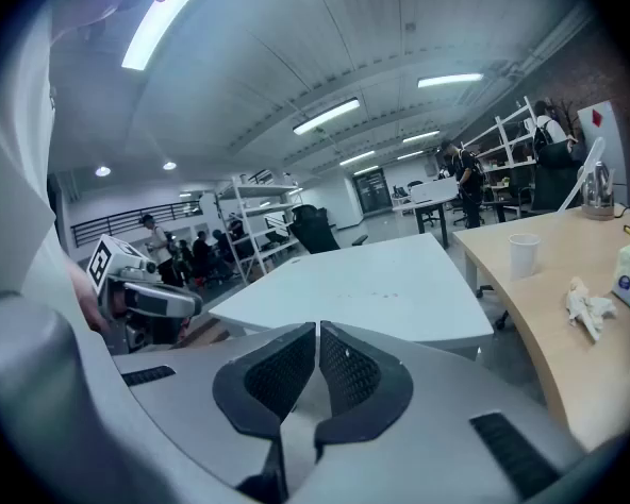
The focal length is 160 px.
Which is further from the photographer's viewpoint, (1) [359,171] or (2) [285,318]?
(1) [359,171]

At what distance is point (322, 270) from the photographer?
1.874ft

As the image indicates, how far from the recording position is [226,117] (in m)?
1.854

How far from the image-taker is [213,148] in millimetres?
2484

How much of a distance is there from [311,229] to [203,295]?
275.6 cm

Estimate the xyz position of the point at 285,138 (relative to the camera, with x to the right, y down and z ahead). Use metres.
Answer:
(-0.642, -2.459, 3.011)

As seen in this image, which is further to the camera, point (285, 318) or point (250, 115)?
point (250, 115)

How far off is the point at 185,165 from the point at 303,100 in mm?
2655

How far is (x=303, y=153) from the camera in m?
3.950

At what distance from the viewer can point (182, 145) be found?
1983 millimetres

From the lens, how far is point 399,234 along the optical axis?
3.263 m

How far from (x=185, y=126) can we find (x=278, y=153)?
2268 millimetres

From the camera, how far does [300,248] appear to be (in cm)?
441.3

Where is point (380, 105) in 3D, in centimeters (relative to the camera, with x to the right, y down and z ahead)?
(140.0, -311.7, 253.7)

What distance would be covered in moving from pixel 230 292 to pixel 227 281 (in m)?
0.799

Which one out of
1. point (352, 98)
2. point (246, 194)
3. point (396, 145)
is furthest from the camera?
point (396, 145)

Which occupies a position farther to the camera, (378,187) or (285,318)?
(378,187)

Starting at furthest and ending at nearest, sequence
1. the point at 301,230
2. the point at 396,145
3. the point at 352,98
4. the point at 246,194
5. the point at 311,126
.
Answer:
the point at 396,145 > the point at 246,194 > the point at 311,126 > the point at 352,98 > the point at 301,230

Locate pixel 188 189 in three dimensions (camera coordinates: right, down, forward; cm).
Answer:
(-319.5, -154.6, 328.8)

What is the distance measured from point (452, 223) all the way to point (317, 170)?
387.5 centimetres

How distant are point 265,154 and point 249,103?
168.6 centimetres

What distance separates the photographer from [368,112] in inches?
108.34

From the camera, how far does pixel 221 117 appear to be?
5.969ft
